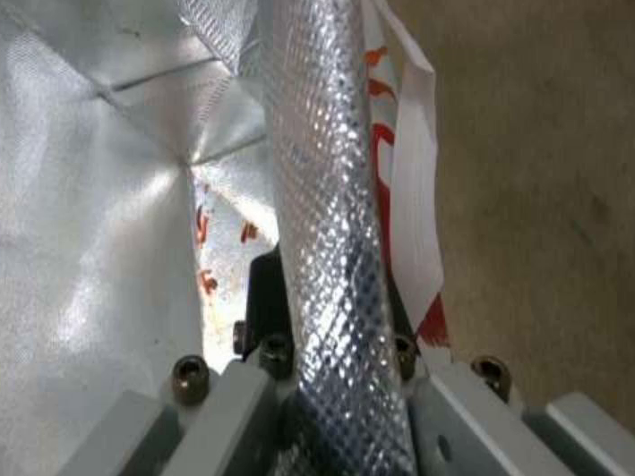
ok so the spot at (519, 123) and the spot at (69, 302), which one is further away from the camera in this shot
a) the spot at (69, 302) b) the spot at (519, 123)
b
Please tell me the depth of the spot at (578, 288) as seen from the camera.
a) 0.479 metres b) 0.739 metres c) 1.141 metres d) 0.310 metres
b
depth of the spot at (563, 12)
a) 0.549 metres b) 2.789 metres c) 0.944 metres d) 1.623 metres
c
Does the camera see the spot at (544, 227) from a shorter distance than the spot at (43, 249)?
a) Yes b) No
b
